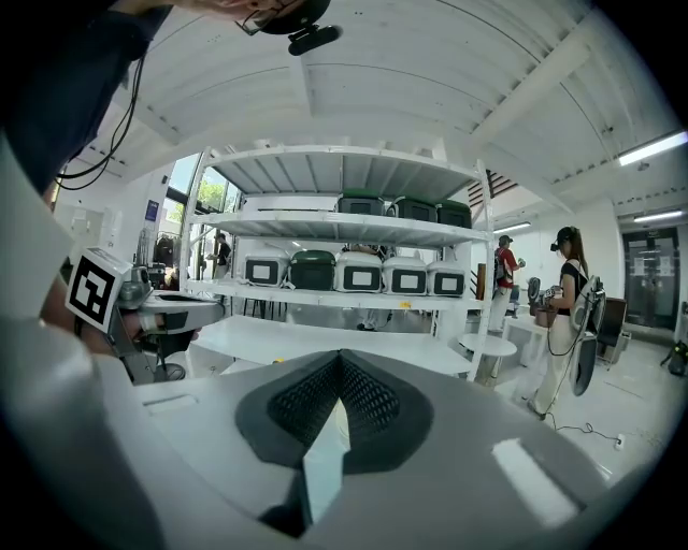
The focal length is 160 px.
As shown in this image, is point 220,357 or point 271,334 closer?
point 271,334

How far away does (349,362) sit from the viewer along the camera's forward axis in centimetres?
9.4

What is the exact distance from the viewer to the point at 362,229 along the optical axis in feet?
3.295

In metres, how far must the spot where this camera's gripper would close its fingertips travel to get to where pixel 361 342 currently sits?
1.180

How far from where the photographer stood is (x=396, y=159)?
802 millimetres

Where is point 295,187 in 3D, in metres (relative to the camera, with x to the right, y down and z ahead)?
(-0.415, -0.744, 1.296)

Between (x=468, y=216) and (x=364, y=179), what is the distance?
2.551 feet

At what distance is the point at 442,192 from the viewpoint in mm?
1132

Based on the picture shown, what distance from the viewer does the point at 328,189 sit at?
1312 mm

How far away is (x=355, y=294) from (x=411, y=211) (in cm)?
59.6

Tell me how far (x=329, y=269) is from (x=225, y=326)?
98.6 centimetres

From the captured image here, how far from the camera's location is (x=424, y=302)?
0.795 metres

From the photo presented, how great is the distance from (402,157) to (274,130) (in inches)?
60.58

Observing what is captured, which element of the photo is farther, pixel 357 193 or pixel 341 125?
pixel 341 125

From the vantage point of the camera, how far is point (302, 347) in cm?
100.6

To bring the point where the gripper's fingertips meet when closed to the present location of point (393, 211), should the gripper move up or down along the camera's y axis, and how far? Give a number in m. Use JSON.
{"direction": "up", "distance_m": 0.428}

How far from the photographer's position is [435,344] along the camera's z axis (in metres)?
1.171

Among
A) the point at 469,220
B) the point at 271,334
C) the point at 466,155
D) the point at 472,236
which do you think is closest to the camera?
the point at 472,236

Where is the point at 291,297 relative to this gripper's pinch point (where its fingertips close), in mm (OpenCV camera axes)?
(-250, 72, 689)

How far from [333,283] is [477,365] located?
1118mm

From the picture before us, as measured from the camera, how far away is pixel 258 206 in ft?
4.617

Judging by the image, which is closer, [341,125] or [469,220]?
[469,220]

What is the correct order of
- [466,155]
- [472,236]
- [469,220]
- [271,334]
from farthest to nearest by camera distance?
[466,155], [271,334], [469,220], [472,236]

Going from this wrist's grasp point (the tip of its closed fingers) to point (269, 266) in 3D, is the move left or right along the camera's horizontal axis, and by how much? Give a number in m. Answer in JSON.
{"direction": "left", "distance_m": 0.443}

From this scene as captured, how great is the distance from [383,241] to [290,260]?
78.0 centimetres

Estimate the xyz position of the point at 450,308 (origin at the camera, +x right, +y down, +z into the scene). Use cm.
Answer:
(60.2, 20.3, 79.5)

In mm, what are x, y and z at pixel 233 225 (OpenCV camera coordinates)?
(-726, -317, 945)
